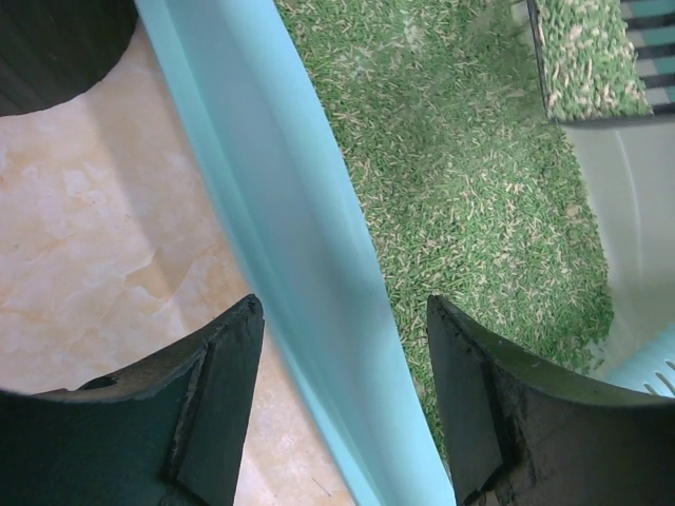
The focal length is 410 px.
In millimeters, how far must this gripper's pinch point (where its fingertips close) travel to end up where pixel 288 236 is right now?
51

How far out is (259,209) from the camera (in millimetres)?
202

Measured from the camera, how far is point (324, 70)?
1.020 ft

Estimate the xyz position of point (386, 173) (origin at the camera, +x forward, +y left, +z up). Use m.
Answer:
(0.304, -0.032, 0.059)

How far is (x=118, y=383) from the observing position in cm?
7.5

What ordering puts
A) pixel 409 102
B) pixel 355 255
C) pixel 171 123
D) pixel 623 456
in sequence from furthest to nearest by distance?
pixel 409 102
pixel 171 123
pixel 355 255
pixel 623 456

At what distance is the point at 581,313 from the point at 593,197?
0.348 ft

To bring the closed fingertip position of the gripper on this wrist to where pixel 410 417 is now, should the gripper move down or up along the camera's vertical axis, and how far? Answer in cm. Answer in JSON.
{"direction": "down", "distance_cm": 5.1}

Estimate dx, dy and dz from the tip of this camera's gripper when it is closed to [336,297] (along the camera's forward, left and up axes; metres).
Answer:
(0.015, 0.003, 0.002)

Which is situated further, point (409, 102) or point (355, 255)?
point (409, 102)

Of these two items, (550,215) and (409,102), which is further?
(550,215)

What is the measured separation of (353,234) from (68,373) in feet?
0.711

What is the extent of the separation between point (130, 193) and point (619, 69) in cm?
28.5

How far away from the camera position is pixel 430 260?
302mm

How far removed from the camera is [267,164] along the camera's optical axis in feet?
0.575

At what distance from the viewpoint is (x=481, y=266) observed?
33.0 cm

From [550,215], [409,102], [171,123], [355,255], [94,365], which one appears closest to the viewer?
[355,255]

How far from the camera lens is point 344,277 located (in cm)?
15.7

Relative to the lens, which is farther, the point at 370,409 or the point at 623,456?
the point at 370,409

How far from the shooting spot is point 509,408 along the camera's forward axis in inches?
2.90

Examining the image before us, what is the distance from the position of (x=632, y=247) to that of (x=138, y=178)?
1.339 feet

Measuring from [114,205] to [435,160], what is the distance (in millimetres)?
229

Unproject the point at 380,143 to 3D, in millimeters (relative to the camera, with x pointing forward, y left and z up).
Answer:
(311, -28, 83)

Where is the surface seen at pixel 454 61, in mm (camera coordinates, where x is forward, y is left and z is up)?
(340, -92, 160)

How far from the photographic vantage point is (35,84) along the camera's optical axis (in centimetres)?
23.0

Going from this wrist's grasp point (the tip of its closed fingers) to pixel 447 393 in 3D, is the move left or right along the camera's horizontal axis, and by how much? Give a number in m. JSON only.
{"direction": "right", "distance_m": 0.029}

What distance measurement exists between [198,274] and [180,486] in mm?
215
